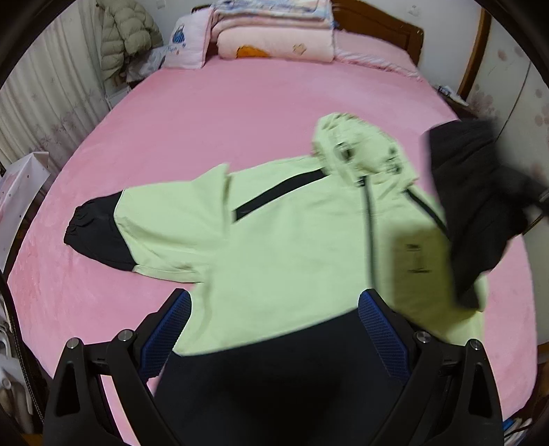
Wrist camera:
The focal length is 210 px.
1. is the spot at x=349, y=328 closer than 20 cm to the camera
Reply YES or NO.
NO.
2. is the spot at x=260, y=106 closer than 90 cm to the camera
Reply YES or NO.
YES.
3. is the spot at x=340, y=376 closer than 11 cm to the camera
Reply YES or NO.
NO.
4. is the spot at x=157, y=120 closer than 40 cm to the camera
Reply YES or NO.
NO.
